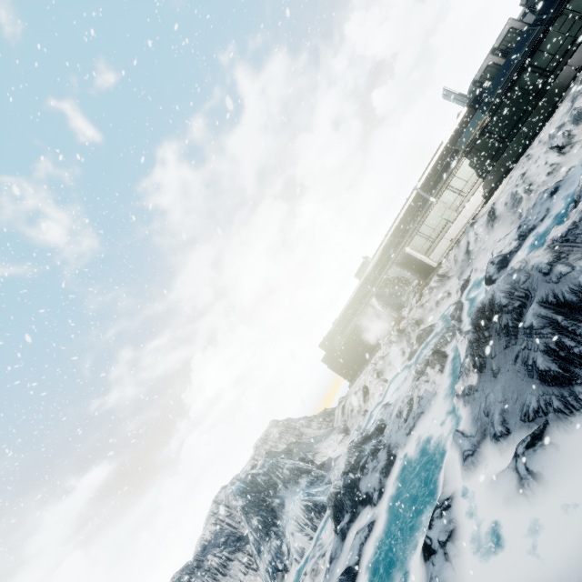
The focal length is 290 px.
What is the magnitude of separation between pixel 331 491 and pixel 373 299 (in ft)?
49.4

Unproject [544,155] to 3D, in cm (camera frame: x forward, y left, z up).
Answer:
(1423, -1238, 665)

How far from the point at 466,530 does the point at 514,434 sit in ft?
7.77

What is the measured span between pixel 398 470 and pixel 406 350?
980 centimetres

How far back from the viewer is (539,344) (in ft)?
20.6

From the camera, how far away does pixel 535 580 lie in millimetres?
4590

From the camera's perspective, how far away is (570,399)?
5.55 meters

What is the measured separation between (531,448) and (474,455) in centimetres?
181

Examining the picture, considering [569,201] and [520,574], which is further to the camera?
[569,201]

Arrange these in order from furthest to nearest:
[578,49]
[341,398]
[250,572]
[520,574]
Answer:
[341,398]
[250,572]
[578,49]
[520,574]

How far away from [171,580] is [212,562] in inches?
104

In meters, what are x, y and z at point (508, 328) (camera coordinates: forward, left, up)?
(7.56, -5.66, -0.98)

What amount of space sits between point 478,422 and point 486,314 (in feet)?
9.80

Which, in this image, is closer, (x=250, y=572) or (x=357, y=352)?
(x=250, y=572)

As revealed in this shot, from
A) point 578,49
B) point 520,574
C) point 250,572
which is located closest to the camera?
point 520,574

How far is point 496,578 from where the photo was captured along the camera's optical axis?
524 cm

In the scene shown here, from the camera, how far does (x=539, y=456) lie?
564 centimetres

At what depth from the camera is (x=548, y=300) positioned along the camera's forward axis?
252 inches

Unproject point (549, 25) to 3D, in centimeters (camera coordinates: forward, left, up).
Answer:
(1608, -1429, 1470)

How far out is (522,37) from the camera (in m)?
16.6

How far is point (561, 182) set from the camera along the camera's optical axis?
12445 mm

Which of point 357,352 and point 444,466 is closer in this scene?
point 444,466

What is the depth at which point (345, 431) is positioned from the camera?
21969mm
